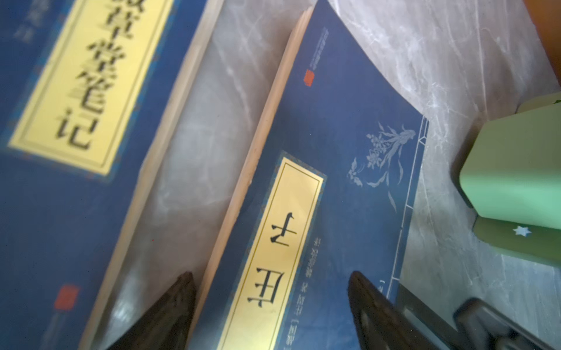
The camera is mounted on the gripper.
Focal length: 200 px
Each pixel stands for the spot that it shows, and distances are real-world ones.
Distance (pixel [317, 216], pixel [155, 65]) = 10.1 cm
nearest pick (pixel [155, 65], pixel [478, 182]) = Pixel [155, 65]
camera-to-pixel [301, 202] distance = 10.6 cm
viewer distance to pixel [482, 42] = 21.9 cm
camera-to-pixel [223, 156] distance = 10.6 cm
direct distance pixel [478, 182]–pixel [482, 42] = 16.5 cm
